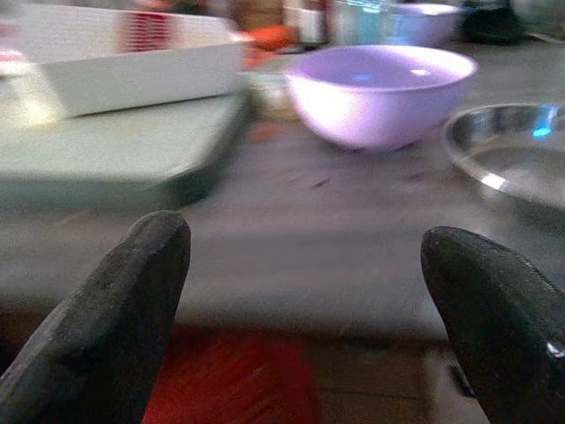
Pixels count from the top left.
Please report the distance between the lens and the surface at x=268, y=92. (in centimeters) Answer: 32.4cm.
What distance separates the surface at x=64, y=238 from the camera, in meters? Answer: 0.210m.
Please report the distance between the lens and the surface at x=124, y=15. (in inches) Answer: 13.7in.
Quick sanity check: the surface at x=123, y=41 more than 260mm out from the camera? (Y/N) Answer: Y.
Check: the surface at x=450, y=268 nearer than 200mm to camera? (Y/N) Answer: Y.
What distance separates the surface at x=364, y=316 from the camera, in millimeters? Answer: 159mm.
